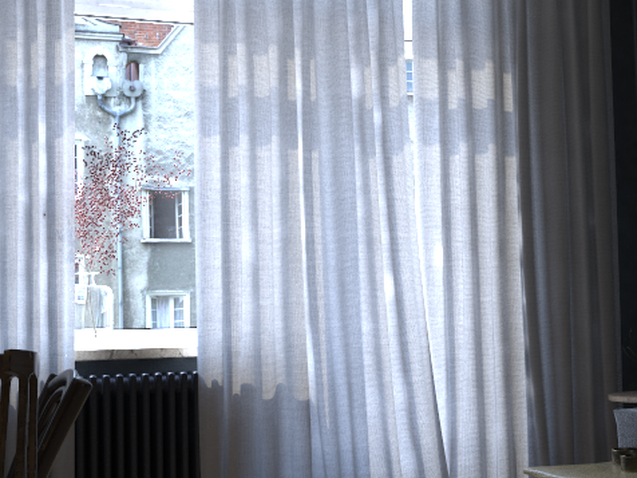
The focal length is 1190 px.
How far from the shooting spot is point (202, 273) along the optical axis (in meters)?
4.47

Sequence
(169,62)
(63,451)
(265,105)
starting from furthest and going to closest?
1. (169,62)
2. (265,105)
3. (63,451)

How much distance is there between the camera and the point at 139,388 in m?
4.43

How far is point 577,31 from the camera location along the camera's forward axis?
16.4 feet

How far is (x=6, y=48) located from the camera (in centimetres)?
430

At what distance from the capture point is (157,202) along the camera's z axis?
4843mm

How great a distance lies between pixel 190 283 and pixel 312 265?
0.58 meters

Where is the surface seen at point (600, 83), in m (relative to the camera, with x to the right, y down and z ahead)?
(1.21, -0.67, 5.02)

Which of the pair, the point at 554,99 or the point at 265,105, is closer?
the point at 265,105

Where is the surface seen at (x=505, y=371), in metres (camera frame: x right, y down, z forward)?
(0.76, 0.54, 4.80)

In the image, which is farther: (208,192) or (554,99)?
(554,99)

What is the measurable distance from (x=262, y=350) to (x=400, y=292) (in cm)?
59

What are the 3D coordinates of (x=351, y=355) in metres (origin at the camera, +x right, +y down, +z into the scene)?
(0.13, 0.45, 4.55)

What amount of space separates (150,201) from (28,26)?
2.85 ft

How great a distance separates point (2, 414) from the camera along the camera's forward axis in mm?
1200

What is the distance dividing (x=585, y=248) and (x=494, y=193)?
1.49 feet

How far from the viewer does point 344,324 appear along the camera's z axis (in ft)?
15.0

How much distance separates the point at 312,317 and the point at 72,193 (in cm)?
98

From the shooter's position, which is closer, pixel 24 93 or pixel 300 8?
pixel 24 93

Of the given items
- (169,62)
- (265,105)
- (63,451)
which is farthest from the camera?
(169,62)

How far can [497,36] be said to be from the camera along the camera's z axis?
490cm

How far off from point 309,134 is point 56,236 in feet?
3.31

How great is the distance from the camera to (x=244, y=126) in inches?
180
